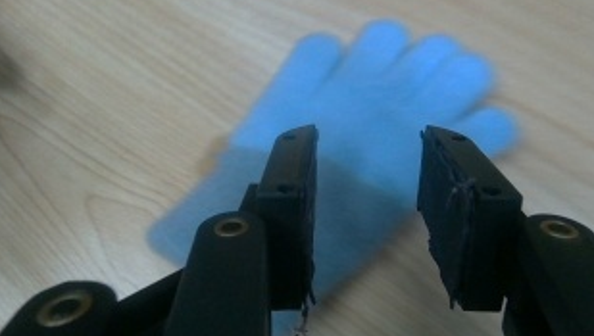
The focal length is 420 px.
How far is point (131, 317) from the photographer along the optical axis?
0.066 m

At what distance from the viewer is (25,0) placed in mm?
200

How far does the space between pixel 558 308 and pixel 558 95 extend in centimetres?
13.2

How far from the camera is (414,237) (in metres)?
0.144

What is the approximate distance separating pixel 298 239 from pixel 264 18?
13.3 centimetres

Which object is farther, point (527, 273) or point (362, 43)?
point (362, 43)

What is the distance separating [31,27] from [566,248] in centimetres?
22.2

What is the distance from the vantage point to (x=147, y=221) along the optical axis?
0.516 feet

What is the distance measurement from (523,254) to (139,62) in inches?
6.57

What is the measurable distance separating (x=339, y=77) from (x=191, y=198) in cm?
7.4

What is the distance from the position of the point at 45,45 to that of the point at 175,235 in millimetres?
110

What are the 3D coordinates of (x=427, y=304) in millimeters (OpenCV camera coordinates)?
(43, 45, 137)

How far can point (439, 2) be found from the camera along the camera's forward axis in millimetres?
177

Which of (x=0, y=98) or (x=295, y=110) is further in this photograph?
(x=0, y=98)

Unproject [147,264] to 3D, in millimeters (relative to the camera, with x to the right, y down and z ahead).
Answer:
(-52, 33, 152)

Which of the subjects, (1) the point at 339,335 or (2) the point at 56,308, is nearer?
(2) the point at 56,308

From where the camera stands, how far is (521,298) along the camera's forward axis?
0.217 feet

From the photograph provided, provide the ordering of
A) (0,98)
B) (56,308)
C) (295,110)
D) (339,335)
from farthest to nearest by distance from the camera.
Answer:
(0,98) → (295,110) → (339,335) → (56,308)

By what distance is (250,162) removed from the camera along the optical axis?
0.160 m

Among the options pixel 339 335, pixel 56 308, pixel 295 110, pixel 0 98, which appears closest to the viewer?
pixel 56 308

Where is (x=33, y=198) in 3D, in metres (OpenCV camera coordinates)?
(-0.099, 0.011, 0.165)

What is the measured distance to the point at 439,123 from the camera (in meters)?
0.156

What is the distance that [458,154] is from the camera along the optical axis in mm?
86
